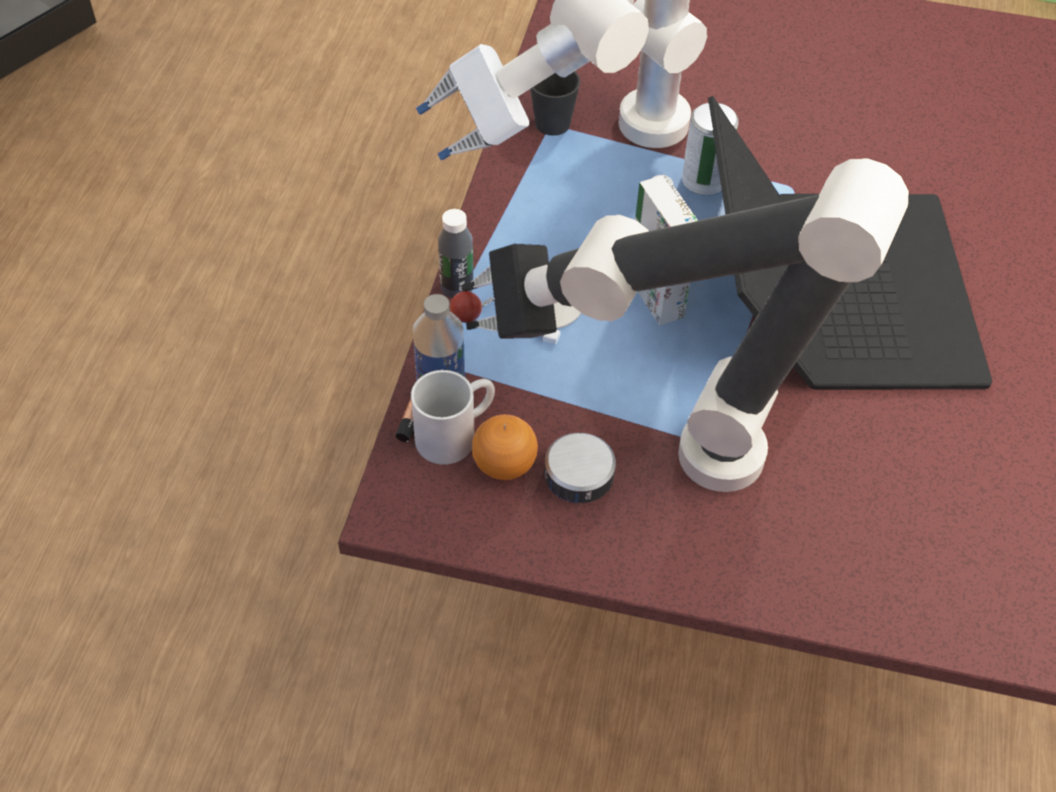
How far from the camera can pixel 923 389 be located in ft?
5.561

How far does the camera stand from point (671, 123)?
6.386ft

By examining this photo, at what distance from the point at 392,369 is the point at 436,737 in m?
0.736

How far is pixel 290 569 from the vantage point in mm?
2217

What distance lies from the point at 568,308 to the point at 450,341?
240 millimetres

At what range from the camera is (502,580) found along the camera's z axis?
60.19 inches

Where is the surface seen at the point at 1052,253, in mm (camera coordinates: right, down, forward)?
(735, -199, 1848)

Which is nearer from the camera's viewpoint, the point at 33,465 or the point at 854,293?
the point at 854,293

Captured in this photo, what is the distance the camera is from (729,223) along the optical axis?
4.329 ft

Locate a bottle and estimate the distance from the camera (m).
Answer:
(438, 339), 1.577 m

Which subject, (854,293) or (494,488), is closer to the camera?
(494,488)

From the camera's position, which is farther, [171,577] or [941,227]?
[171,577]

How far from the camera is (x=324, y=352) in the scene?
8.209ft

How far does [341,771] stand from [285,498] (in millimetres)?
510

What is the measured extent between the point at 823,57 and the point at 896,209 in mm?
947

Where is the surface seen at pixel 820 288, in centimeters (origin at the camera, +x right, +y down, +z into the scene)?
(28.8, -10.6, 129.7)

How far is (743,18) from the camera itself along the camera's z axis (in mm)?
2156

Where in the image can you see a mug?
[446, 401]

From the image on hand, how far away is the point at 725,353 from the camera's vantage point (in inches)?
68.04
